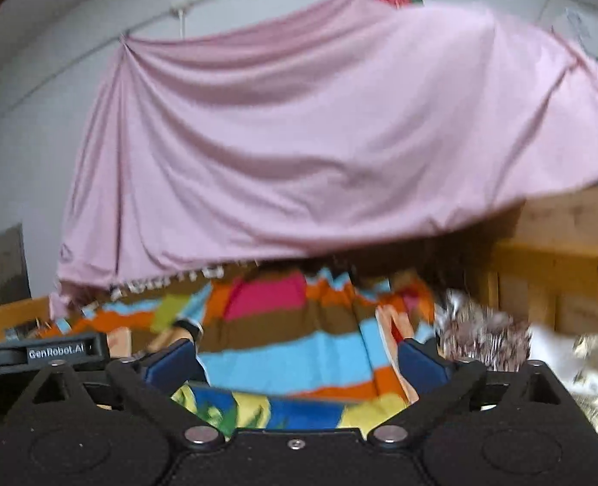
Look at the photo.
point (303, 214) rearward offset from the patterned cloth located at (483, 338): 243 mm
point (256, 121)-point (138, 76) closer to camera: point (256, 121)
camera distance point (49, 96) minus point (200, 319): 580 mm
the bed located at (278, 362) depth: 432 mm
